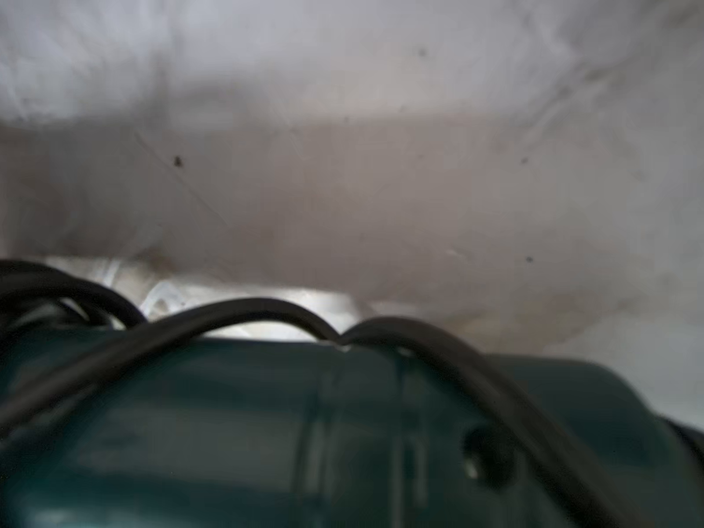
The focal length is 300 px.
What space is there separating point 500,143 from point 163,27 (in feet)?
0.226

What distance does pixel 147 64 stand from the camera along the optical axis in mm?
63

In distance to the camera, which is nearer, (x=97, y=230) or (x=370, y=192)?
(x=370, y=192)

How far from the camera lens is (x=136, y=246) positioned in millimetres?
90

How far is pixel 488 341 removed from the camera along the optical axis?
74 mm

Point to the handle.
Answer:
[348,433]

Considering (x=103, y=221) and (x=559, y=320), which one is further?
(x=103, y=221)

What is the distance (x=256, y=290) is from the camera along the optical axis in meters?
0.086

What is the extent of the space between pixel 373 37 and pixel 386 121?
0.013m

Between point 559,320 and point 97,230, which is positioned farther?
point 97,230

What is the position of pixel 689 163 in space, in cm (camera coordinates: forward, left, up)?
(4.8, -5.6, 1.5)

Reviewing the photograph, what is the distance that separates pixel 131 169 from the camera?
0.077 m

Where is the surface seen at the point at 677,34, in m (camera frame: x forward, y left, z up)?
(0.042, -0.047, 0.031)

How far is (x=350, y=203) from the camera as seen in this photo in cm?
6.6

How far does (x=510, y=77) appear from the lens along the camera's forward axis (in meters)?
0.049

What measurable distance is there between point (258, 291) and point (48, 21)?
0.072 meters

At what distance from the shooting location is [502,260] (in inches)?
2.52
